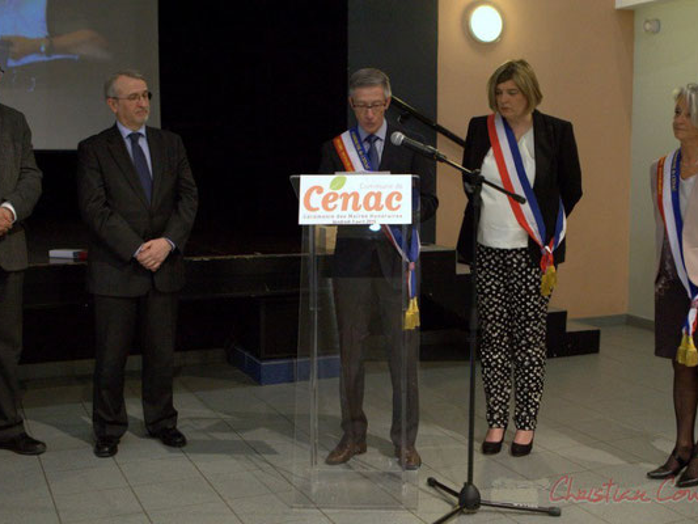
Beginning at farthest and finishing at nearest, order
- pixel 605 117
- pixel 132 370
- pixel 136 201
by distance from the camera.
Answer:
1. pixel 605 117
2. pixel 132 370
3. pixel 136 201

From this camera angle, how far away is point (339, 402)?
11.2 ft

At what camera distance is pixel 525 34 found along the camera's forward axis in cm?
637

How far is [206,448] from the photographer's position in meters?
4.07

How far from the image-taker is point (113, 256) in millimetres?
3920

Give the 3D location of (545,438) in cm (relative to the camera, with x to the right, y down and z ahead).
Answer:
(87, 78, 422)

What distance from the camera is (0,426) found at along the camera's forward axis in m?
3.99

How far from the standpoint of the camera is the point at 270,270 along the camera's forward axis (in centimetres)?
502

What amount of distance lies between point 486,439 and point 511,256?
31.2 inches

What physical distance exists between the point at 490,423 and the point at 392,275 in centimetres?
105

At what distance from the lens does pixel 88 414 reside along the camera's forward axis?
4611 millimetres

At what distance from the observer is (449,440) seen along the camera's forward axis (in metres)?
4.17

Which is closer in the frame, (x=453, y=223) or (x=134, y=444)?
(x=134, y=444)

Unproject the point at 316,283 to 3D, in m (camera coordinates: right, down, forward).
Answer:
(-0.12, 0.08, 3.33)

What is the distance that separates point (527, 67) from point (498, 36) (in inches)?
103

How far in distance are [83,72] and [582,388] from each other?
12.9 ft

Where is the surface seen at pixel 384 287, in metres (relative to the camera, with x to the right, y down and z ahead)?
(0.12, 0.09, 3.33)

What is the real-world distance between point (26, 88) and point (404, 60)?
2.59 metres

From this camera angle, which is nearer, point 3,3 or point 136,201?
point 136,201

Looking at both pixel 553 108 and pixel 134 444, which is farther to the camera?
pixel 553 108

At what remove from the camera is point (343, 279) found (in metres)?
3.34

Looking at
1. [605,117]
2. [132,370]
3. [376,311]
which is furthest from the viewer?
[605,117]

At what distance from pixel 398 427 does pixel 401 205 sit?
0.83m
